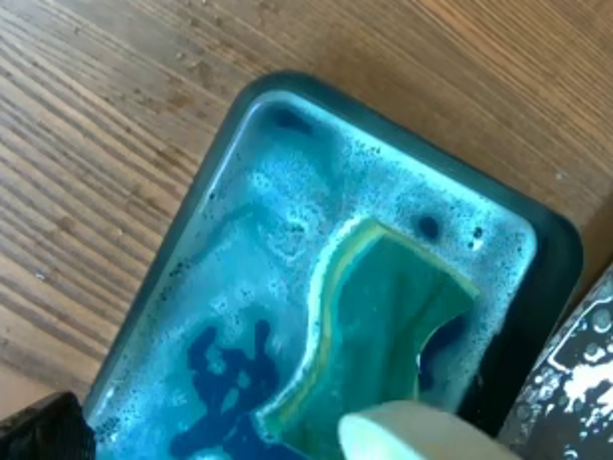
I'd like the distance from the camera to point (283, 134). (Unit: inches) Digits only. 12.2
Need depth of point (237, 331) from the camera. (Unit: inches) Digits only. 12.8
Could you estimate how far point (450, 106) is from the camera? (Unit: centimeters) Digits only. 32.2
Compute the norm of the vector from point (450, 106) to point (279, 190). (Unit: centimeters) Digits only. 9.6
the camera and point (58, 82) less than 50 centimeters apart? Yes.
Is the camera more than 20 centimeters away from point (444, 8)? Yes.
